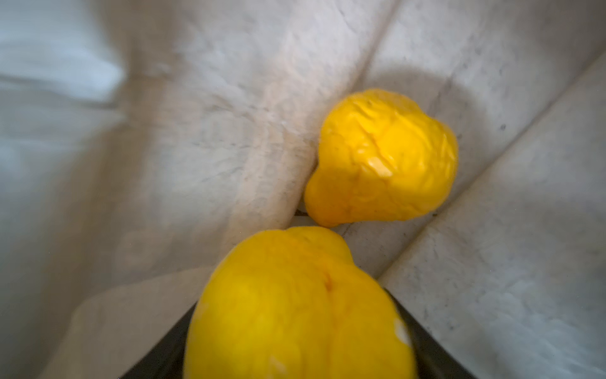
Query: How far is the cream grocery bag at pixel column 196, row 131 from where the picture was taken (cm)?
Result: I'd estimate 8.2 centimeters.
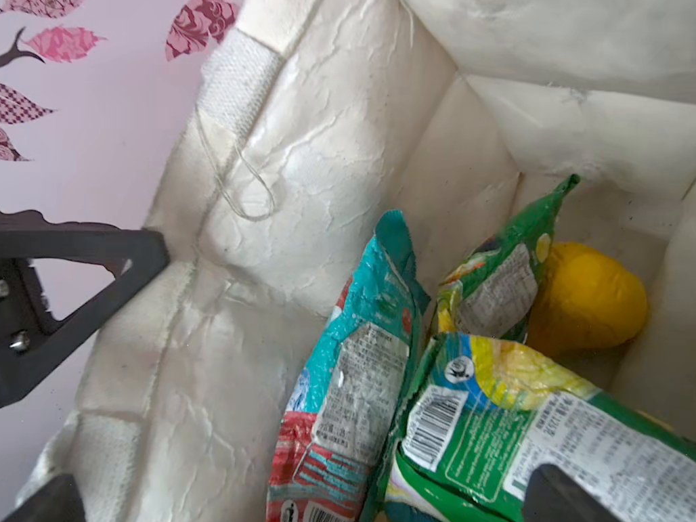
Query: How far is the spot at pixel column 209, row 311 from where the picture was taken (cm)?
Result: I'd estimate 22.1 centimeters.
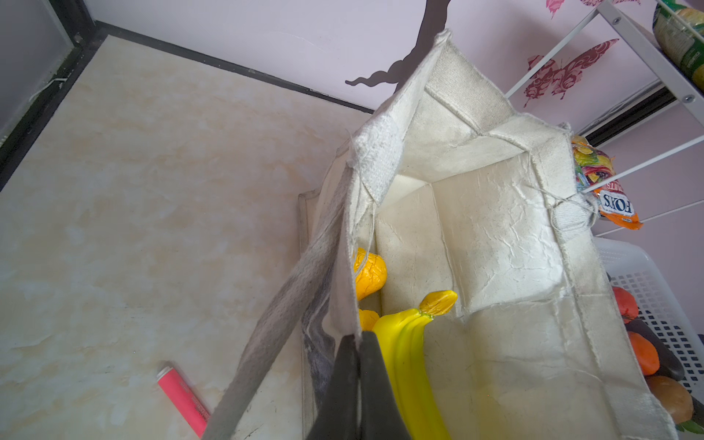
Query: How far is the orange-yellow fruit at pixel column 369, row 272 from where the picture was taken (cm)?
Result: I'd estimate 33.0 centimeters.
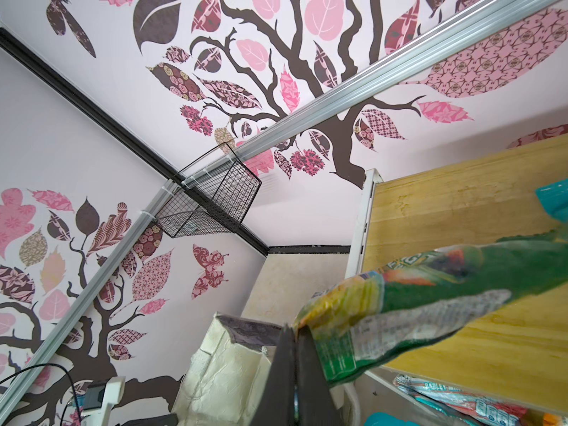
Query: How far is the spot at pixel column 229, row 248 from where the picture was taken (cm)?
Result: I'd estimate 96.5 centimeters.
